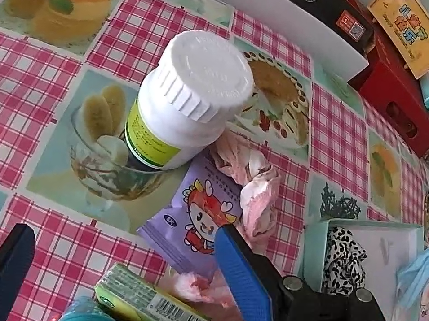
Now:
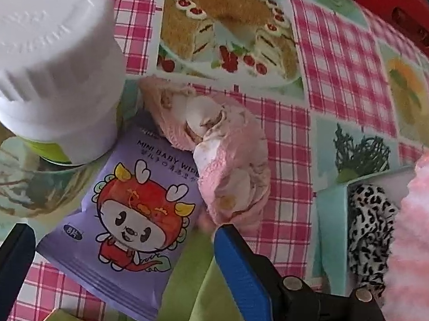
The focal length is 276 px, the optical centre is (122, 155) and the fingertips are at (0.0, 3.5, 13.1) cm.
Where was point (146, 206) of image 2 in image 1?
[212, 211]
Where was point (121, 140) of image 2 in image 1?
[193, 161]
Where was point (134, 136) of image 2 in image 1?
[203, 162]
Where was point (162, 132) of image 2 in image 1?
[228, 165]
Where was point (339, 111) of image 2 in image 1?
[329, 175]
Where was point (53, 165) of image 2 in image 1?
[142, 165]
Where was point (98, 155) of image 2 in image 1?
[175, 166]
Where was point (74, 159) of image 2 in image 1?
[166, 165]
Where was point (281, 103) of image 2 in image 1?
[292, 160]
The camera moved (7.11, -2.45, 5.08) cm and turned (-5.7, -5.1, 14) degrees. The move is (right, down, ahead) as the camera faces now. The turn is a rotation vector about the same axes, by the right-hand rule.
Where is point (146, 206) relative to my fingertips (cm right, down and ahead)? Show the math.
Match in image 1: (212, 211)
Lens distortion: small
With the camera's turn undone = (212, 211) rotated by (5.7, 5.1, -14) degrees = (247, 158)
Parallax in x = 247 - 146 = 101 px
Pixels from centre = 247 - 122 = 125 px
Depth = (focal length * move right - pixels from centre * move ahead) / parallax = (276 * 7.11 - 125 * 5.08) / 101 = (1962.36 - 635) / 101 = 1327.36 / 101 = 13.1 cm
Right of the camera = (x - centre x) * depth / focal length = (146 - 122) * 13.1 / 276 = 1.1 cm
Down from the camera = (y - centre y) * depth / focal length = (206 - 155) * 13.1 / 276 = 2.4 cm
From the fingertips = (right, down, depth) - fingertips = (1.1, 2.4, 13.1) - (0.0, 3.5, 13.1) = (1.1, -1.1, 0.0) cm
If I closed now, would that point be between the fingertips? yes
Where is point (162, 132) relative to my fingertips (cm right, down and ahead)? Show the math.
Match in image 1: (228, 165)
Lens distortion: too large to triangulate
Estimated depth ≈ 14.1 cm
Right of the camera = (x - centre x) * depth / focal length = (162 - 122) * 14.1 / 276 = 2.0 cm
Down from the camera = (y - centre y) * depth / focal length = (132 - 155) * 14.1 / 276 = -1.2 cm
From the fingertips = (right, down, depth) - fingertips = (2.0, -1.2, 14.1) - (0.0, 3.5, 13.1) = (2.0, -4.7, 1.0) cm
If I closed now, would that point be between the fingertips? no
